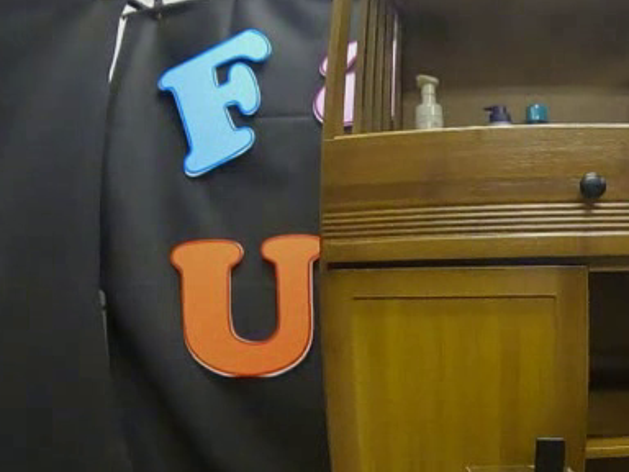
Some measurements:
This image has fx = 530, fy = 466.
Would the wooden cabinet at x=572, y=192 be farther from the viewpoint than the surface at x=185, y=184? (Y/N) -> N
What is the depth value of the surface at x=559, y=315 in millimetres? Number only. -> 389
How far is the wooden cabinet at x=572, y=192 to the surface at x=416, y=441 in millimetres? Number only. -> 281
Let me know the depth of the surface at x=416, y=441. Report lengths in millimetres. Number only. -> 422
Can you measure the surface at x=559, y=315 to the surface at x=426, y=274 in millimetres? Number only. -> 119
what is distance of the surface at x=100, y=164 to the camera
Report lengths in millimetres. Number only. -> 905
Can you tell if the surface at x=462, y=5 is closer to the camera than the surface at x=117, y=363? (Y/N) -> Y
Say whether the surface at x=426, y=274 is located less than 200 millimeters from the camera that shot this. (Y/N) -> N
